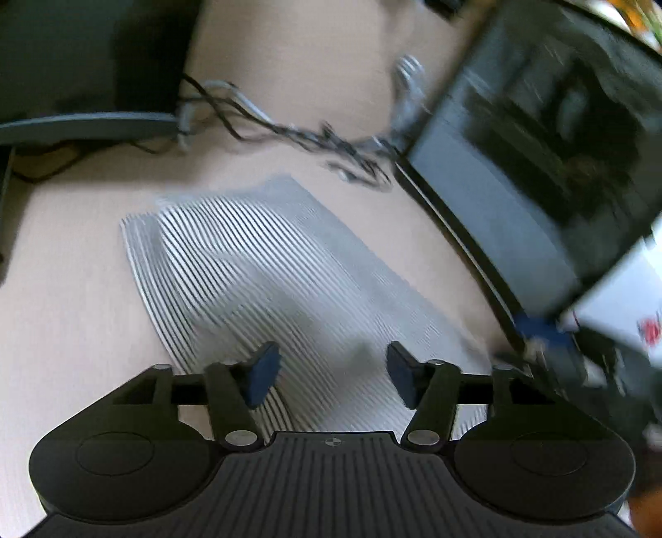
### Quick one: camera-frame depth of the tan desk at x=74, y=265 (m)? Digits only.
0.184

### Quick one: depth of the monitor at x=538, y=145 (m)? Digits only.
0.295

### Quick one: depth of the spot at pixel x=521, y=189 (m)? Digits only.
0.321

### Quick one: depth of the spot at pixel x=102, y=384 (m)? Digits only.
0.147

